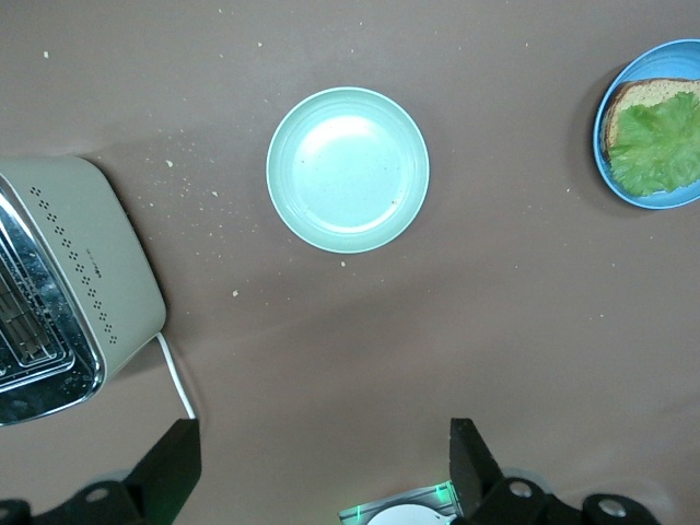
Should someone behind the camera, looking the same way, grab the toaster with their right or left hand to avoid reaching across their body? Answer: left
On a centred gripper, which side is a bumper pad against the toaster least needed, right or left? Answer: right
